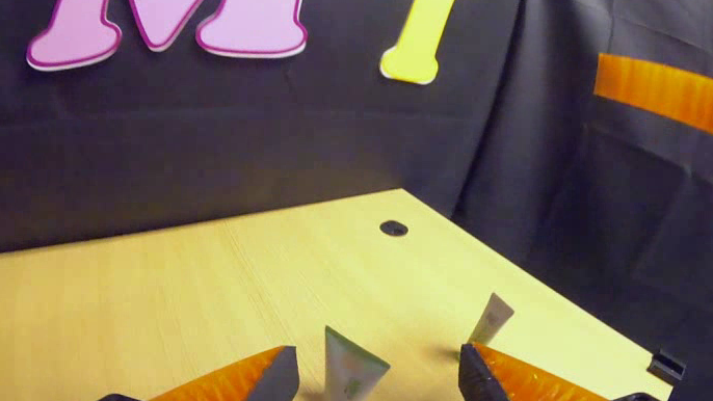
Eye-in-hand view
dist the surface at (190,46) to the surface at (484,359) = 17.3 inches
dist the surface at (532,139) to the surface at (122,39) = 35.3 inches
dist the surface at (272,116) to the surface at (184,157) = 5.6 inches
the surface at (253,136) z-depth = 18.1 inches
